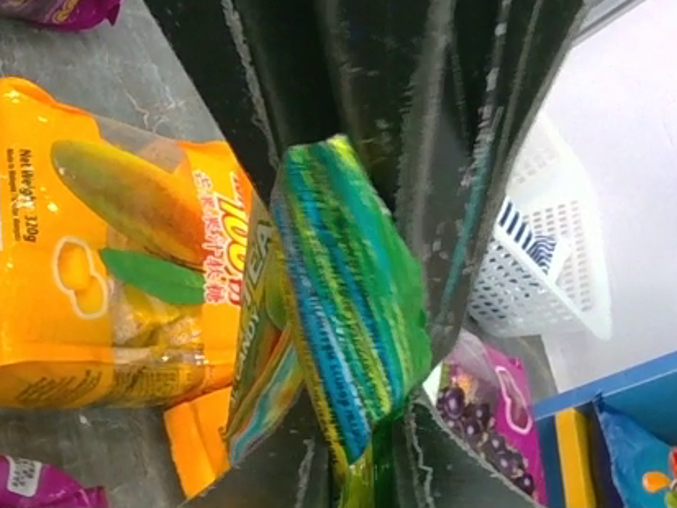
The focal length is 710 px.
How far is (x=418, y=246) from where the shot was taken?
0.106 m

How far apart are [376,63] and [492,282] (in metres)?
0.515

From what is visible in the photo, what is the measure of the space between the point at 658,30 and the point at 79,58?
62.6cm

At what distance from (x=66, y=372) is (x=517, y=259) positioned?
366 millimetres

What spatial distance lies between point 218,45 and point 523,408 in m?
0.325

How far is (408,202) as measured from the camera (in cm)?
10.3

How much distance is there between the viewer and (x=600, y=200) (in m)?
0.786

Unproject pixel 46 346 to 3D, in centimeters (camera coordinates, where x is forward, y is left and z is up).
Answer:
(27.6, 11.2, -3.6)

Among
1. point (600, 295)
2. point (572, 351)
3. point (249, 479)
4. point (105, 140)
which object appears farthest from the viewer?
point (572, 351)

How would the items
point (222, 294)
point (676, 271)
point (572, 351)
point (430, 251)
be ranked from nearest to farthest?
point (430, 251), point (222, 294), point (676, 271), point (572, 351)

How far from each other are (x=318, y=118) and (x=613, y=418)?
33.3cm

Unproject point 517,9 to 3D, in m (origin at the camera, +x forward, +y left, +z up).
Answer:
(0.111, -0.028, 0.038)

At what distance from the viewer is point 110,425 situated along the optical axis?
1.140 ft

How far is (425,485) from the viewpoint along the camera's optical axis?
8.4 cm

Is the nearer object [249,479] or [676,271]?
[249,479]

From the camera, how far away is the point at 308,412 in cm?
11.3

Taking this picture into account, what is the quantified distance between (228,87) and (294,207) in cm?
2.9

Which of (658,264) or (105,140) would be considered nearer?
(105,140)

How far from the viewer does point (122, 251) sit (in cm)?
32.0

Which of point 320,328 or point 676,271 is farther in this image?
point 676,271

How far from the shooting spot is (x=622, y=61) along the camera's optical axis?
80.4cm

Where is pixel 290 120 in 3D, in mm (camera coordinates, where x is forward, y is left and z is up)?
(113, 7, 21)

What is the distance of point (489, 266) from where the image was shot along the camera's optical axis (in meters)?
0.579
